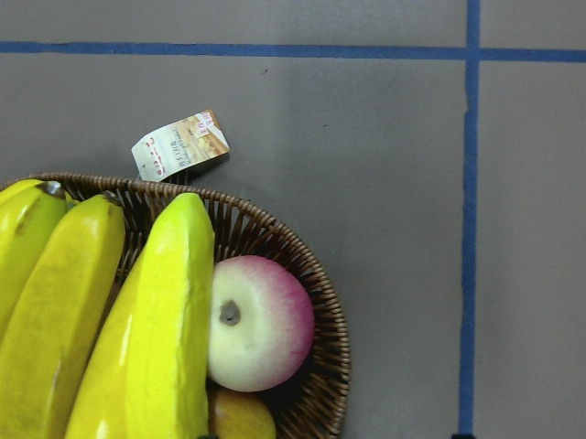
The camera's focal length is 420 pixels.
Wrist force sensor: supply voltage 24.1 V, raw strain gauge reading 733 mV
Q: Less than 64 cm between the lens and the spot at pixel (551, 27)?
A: yes
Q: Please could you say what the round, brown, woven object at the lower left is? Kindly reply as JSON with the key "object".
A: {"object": "basket"}
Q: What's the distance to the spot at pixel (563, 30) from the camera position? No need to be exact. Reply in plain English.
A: Maybe 32 cm.
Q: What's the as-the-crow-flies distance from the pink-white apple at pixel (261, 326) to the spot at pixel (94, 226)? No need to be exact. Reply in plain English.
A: The distance is about 11 cm.
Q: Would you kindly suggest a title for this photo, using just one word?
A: Fruit
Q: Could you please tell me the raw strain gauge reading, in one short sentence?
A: The raw strain gauge reading is 733 mV.
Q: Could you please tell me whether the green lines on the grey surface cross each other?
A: They do meet, but they're blue.
